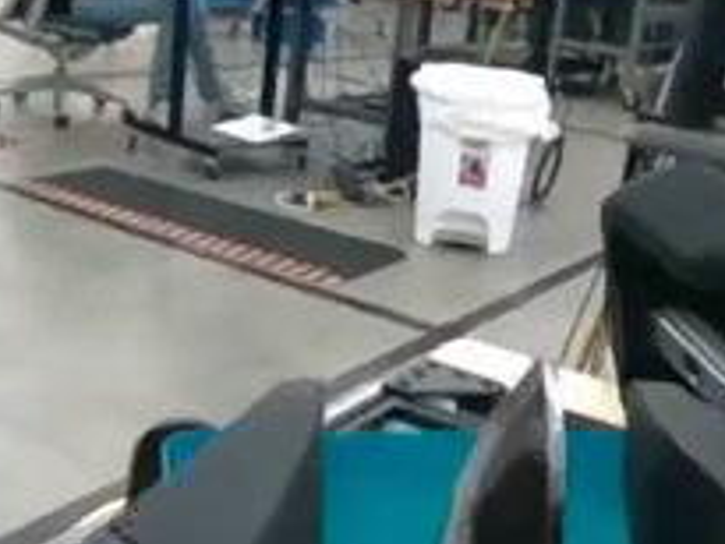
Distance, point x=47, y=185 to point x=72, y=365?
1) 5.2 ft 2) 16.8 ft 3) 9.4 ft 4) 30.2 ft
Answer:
1)
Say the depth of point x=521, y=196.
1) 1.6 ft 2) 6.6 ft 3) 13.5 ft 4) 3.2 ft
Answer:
3)
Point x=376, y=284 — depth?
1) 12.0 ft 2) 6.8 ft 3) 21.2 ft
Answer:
1)
